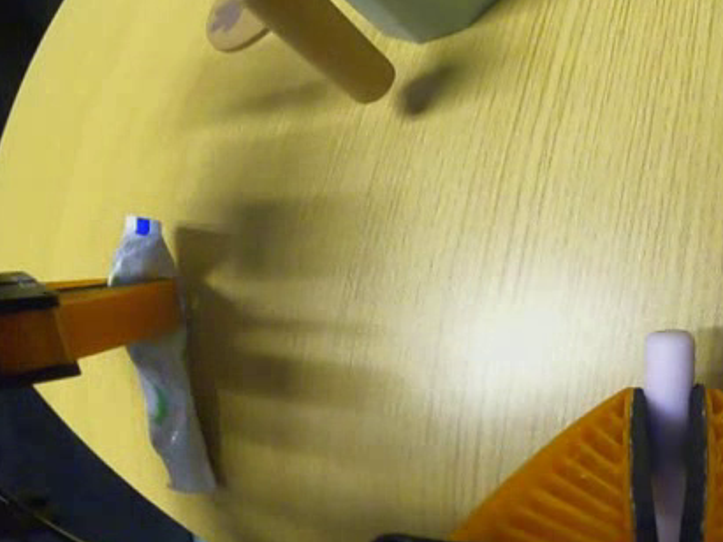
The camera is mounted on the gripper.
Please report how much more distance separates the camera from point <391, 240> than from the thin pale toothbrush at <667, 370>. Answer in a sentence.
The depth of point <391, 240> minus the depth of the thin pale toothbrush at <667, 370> comes out to 11.0 cm.
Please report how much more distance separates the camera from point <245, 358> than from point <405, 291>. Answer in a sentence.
The depth of point <245, 358> minus the depth of point <405, 291> comes out to 5.0 cm.
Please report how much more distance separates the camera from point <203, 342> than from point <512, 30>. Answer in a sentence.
The depth of point <203, 342> minus the depth of point <512, 30> comes out to 8.0 cm.
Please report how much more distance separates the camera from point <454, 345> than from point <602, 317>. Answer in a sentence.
The depth of point <454, 345> minus the depth of point <602, 317> comes out to 3.1 cm.
